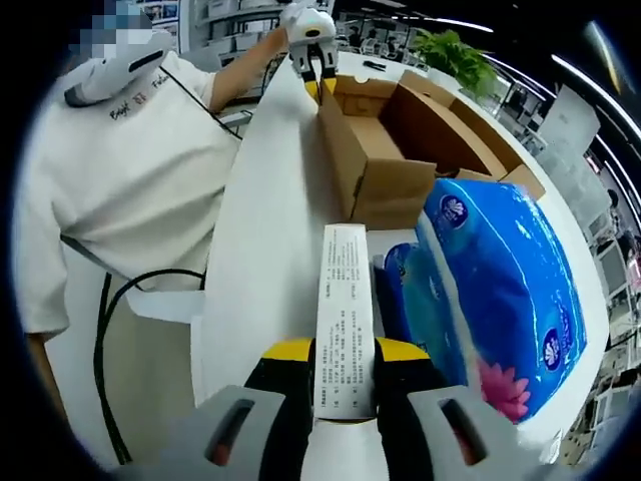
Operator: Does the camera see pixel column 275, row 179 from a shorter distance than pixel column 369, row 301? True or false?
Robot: false
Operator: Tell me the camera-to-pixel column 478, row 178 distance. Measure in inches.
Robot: ~6.6 inches
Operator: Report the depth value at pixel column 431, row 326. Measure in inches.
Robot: ~4.7 inches
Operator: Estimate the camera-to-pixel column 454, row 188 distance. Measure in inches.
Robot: ~4.0 inches
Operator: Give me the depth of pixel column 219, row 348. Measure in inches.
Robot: ~5.4 inches
